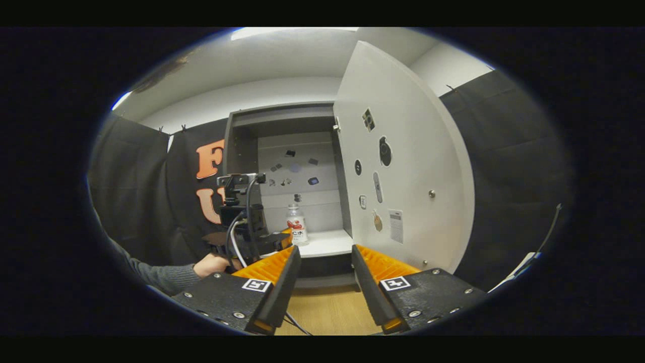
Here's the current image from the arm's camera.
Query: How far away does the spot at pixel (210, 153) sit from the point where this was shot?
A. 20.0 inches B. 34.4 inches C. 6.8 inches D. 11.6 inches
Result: B
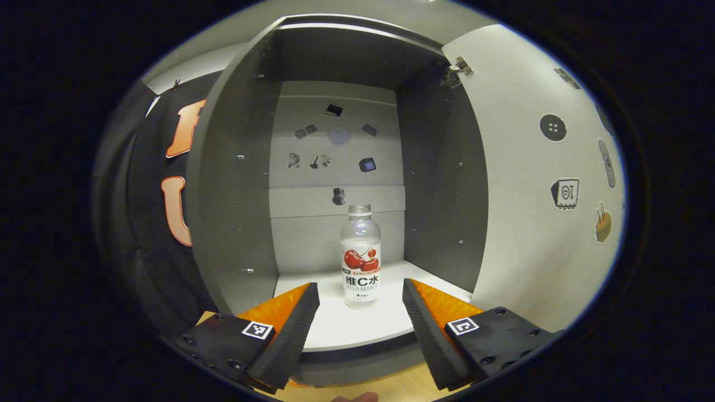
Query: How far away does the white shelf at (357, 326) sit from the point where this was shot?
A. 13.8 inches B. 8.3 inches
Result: B
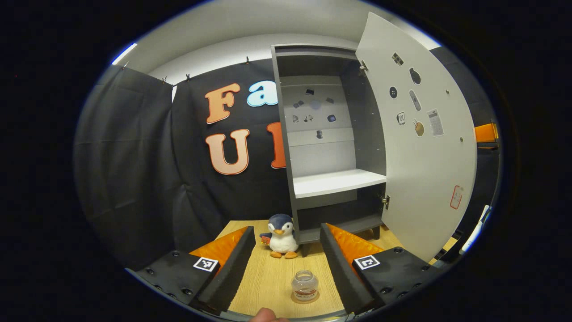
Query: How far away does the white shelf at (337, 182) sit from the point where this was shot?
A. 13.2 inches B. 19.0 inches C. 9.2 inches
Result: B
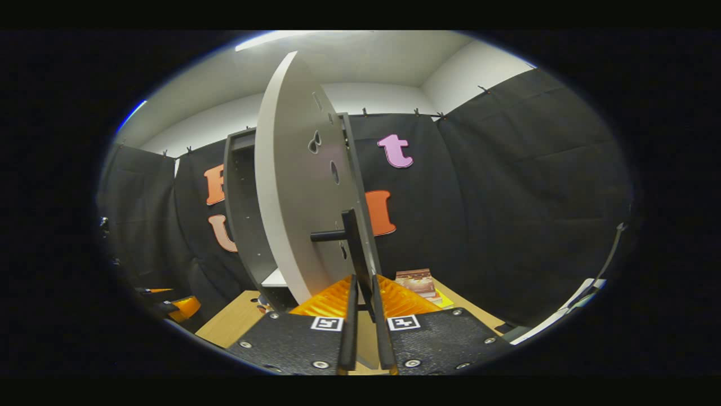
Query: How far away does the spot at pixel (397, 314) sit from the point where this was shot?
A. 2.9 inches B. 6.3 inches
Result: A
